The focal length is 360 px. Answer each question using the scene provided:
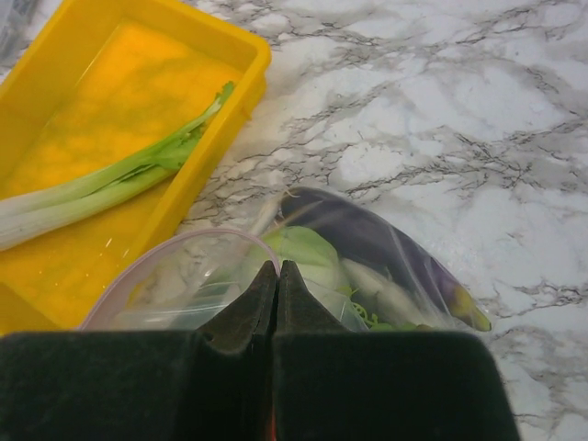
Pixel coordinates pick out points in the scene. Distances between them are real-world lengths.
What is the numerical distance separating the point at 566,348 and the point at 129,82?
1.755 ft

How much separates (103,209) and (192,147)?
0.12 m

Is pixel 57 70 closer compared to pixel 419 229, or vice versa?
pixel 419 229

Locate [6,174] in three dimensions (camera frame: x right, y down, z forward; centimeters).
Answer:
(-33.9, -5.7, 41.7)

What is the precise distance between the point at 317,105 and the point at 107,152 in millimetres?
247

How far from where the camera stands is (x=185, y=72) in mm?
423

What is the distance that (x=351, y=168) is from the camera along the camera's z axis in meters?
0.38

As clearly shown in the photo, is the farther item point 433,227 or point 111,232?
point 111,232

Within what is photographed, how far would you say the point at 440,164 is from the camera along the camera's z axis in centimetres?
36.4

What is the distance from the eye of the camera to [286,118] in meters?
0.40

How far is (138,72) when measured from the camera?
43.1 centimetres

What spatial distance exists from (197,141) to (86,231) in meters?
0.17

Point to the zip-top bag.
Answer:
(184, 276)

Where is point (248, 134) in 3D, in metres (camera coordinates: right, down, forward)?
(-0.053, -0.097, 0.399)

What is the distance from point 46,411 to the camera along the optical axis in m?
0.03

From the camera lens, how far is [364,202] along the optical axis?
1.202ft

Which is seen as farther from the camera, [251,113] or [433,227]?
[251,113]

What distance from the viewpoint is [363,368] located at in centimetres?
3.2
